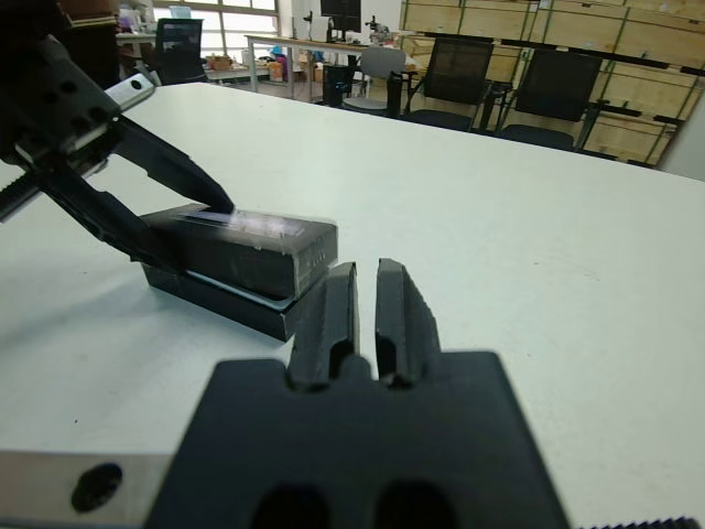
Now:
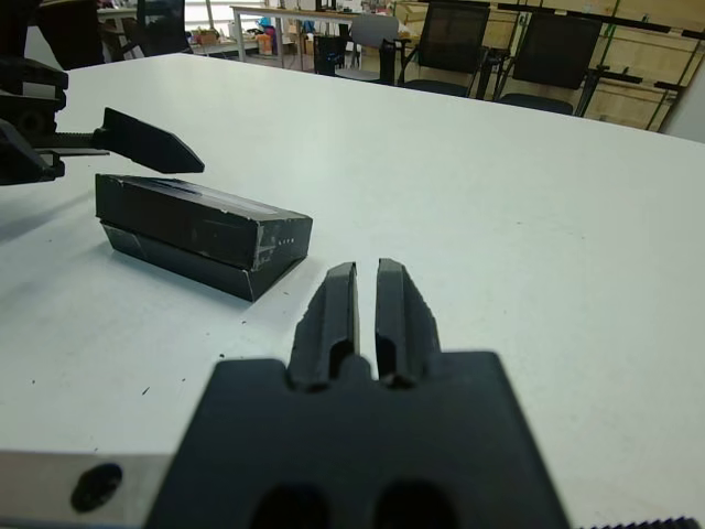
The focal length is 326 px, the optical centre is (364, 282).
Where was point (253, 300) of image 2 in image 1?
[287, 340]
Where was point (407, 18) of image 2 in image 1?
[413, 51]
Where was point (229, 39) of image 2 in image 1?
[242, 65]
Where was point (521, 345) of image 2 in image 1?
[542, 390]
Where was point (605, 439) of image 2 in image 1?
[626, 487]
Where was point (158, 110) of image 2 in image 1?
[182, 142]
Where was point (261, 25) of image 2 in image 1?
[273, 54]
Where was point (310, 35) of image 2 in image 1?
[319, 64]
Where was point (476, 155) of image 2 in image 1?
[487, 194]
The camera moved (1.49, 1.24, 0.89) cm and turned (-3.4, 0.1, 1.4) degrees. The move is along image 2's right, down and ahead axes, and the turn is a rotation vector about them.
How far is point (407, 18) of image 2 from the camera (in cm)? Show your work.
Same point in image 1: (413, 51)
Lens distortion: small
With the camera's turn undone = (413, 51) rotated by (3.4, -0.1, -1.4) degrees = (408, 19)
Parallax in x = 408 - 407 = 1 px, too small to triangulate
Depth by eye ~ 213.8 cm
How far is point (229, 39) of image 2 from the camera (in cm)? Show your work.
Same point in image 1: (242, 65)
Lens distortion: small
With the camera's turn undone = (242, 65) rotated by (3.4, -0.1, -1.4) degrees = (230, 39)
Parallax in x = 230 - 229 = 1 px, too small to triangulate
Depth by eye ~ 300.9 cm
